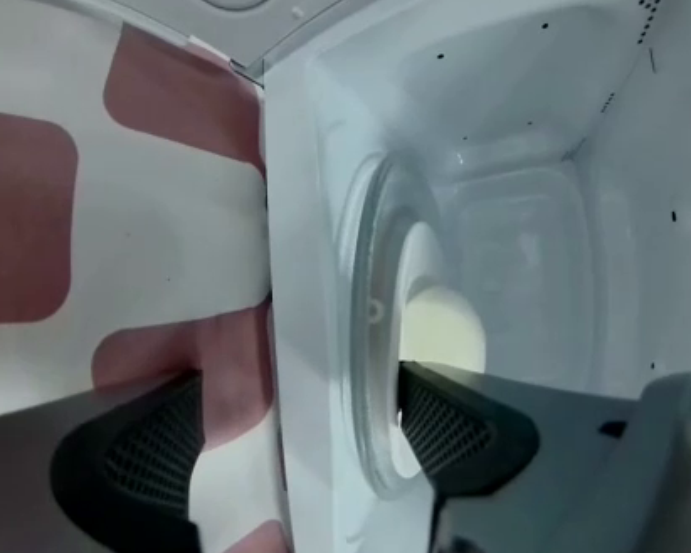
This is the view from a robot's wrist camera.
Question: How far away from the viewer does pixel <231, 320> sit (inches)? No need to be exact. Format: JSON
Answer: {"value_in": 4}

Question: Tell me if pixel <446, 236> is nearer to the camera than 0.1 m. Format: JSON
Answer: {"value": false}

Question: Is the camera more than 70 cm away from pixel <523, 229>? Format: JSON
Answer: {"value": false}

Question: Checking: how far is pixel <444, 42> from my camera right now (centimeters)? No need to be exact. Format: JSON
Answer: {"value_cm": 9}

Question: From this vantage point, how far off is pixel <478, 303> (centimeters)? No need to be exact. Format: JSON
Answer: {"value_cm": 30}

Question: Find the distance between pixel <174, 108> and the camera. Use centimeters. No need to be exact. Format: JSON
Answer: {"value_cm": 8}

